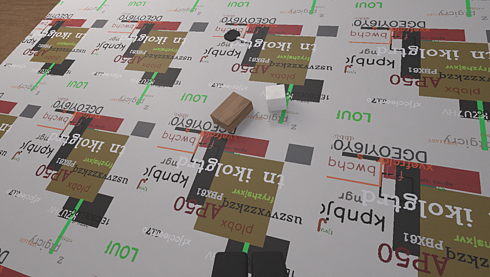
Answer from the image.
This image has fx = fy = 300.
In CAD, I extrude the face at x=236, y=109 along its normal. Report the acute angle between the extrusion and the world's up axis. 0°
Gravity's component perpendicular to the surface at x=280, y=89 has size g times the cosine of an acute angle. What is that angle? 0°
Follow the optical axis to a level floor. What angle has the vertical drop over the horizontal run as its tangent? 55°
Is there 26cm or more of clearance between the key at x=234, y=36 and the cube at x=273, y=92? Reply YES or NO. NO
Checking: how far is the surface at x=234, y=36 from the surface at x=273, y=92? 19cm
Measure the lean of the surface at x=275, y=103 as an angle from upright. 0°
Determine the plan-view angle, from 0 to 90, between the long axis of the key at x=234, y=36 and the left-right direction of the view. 42°
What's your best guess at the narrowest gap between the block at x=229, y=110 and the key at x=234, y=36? 13cm
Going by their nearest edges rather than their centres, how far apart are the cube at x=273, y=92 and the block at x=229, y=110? 2cm
